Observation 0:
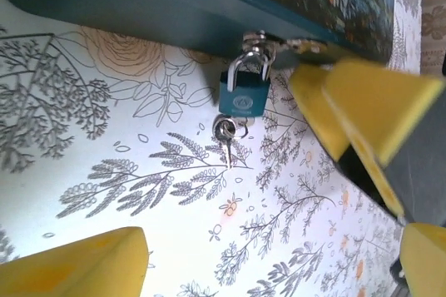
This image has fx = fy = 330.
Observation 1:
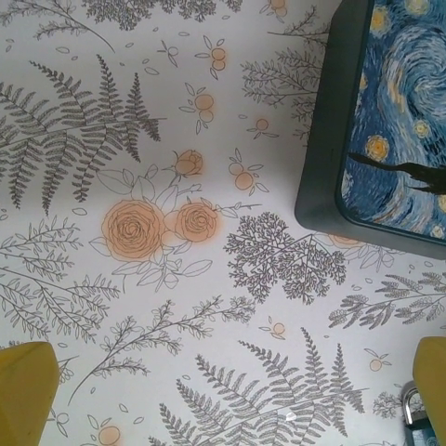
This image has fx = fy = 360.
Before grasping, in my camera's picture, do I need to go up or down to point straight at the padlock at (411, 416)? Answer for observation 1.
Down
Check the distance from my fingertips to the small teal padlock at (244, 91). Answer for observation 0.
3.2 inches
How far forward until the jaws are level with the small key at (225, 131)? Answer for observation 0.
3.7 inches
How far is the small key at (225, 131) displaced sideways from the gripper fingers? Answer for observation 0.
1.1 inches left
